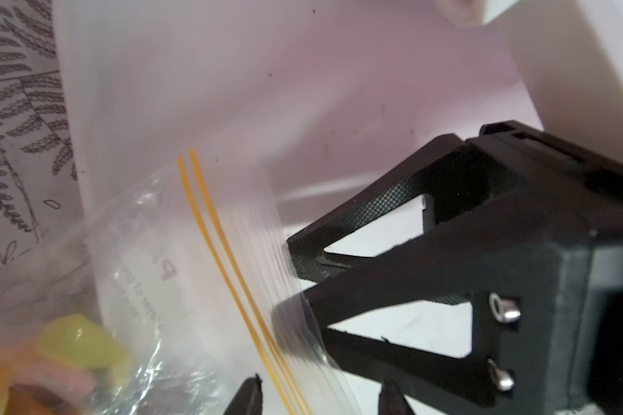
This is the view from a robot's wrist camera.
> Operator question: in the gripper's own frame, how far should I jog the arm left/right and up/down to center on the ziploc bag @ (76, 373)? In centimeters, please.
9.3 centimeters left, 2.4 centimeters down.
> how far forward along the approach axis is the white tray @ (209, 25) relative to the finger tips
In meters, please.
0.086 meters.
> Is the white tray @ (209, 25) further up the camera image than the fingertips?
Yes.
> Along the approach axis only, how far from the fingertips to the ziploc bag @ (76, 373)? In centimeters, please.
2.3 centimeters.
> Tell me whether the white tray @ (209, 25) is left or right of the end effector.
Left.
